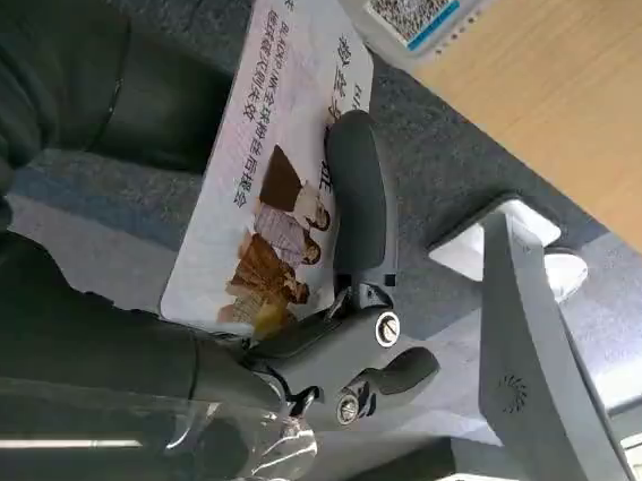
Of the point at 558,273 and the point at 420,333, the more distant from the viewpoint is the point at 420,333.
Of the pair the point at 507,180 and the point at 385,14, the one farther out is the point at 507,180.
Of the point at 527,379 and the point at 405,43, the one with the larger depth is the point at 527,379.
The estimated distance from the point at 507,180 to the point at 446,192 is 0.18 meters.
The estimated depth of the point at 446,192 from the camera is 1.43 meters.
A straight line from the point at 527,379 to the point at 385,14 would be 1.19 meters long.
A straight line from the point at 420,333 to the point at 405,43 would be 2.00 meters long.
